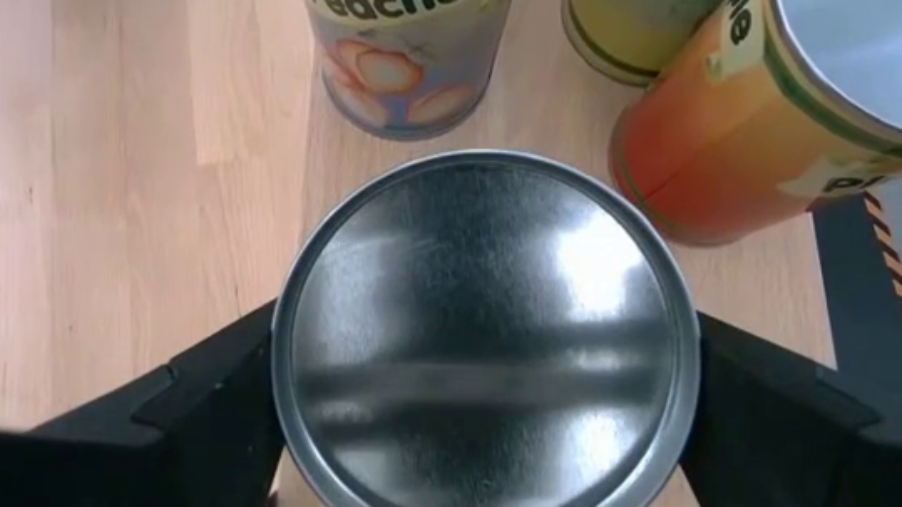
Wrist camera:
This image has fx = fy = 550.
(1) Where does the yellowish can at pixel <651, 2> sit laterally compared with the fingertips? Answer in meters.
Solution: right by 0.065 m
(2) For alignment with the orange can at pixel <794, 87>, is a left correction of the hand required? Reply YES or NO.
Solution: NO
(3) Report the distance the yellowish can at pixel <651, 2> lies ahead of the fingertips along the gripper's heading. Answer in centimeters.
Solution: approximately 10.1 cm
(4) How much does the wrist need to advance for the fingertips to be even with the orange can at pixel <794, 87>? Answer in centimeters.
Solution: approximately 3.0 cm
